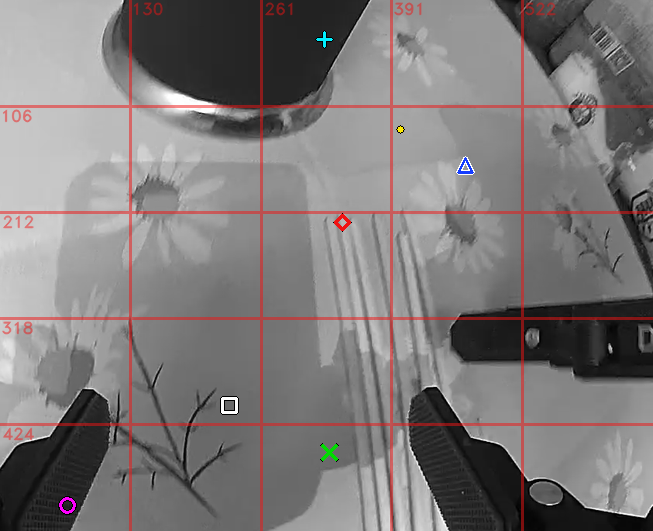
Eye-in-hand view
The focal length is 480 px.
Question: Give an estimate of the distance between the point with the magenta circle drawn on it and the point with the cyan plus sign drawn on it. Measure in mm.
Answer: 186 millimeters.

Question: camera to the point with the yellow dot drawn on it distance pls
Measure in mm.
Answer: 253 millimeters.

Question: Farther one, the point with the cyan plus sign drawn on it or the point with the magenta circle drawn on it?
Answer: The point with the cyan plus sign drawn on it.

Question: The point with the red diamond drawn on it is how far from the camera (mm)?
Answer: 209 millimeters.

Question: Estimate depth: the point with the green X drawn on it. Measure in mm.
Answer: 168 millimeters.

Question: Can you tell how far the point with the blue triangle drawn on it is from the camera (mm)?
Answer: 263 millimeters.

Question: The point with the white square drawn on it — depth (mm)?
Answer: 160 millimeters.

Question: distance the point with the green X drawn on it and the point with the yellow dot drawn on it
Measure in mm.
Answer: 170 millimeters.

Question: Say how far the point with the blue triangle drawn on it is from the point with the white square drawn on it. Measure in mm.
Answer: 186 millimeters.

